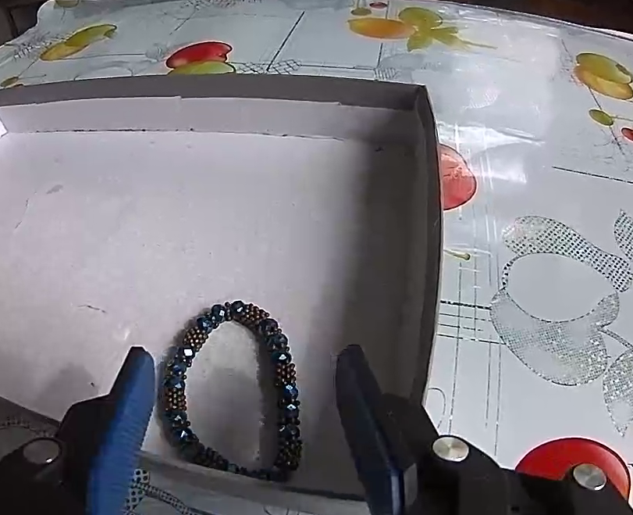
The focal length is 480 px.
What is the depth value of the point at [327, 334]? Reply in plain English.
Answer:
Depth: 172mm.
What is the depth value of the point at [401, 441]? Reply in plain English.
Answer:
Depth: 84mm.
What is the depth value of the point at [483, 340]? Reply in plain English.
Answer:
Depth: 173mm.
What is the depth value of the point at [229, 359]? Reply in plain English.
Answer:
Depth: 165mm.
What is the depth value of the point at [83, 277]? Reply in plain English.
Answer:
Depth: 193mm.
